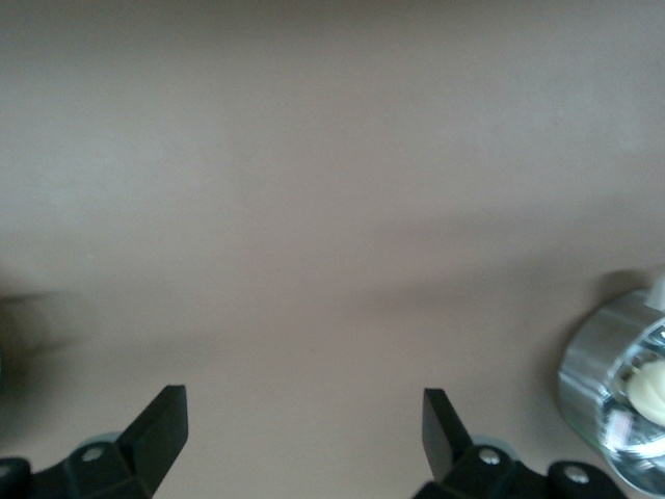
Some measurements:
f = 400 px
Seen from the camera, the surface at (95, 36) lies at a depth of 0.42 m.
Measured from the camera, the surface at (276, 199) is 0.46 m away.
In this image, the depth of the surface at (263, 479) is roughly 0.51 m.
